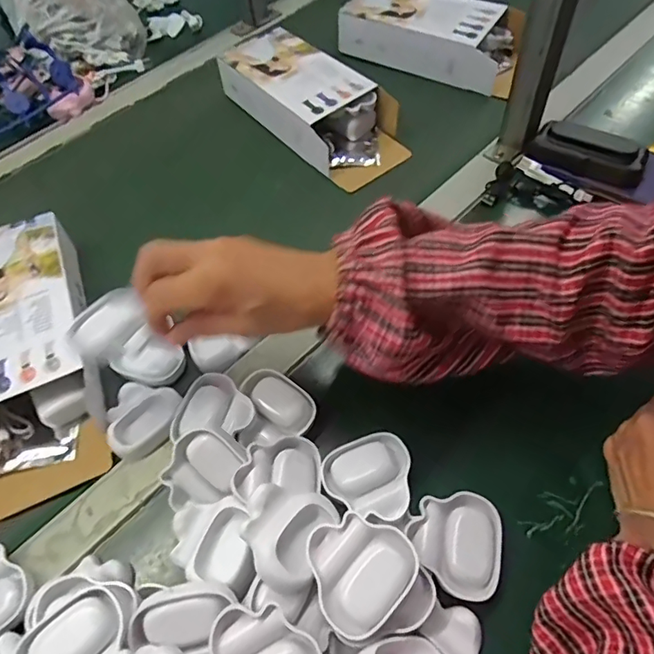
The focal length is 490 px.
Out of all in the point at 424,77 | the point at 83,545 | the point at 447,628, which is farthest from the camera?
the point at 424,77

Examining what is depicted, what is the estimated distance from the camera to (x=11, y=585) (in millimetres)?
325

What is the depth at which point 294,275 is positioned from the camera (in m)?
0.301

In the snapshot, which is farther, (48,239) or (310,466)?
(48,239)

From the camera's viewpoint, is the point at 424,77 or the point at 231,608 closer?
the point at 231,608

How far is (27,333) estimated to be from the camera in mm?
388

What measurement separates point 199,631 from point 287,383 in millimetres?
173

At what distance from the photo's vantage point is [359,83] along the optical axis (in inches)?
21.52

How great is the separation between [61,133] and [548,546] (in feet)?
2.248

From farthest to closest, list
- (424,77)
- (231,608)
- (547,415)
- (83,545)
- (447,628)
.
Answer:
(424,77) → (547,415) → (83,545) → (447,628) → (231,608)

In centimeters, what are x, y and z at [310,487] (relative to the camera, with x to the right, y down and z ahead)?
(-1.1, 11.1, 33.8)

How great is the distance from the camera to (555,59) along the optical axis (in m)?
0.469

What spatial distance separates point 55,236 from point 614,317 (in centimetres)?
45.6

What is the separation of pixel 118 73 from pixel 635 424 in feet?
2.365

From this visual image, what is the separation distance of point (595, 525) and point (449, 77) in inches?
20.58

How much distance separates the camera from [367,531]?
301 millimetres

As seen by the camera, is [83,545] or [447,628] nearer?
[447,628]

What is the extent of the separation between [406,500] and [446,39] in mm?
536

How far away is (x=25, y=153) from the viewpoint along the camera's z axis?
0.606 metres

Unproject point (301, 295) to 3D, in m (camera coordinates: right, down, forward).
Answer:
(-0.015, -0.019, 0.294)

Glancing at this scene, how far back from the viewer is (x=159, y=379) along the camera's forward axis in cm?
41.0

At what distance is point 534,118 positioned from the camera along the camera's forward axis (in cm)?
50.6

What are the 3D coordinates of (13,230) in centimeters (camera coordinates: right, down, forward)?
(-29.0, -8.9, 44.9)
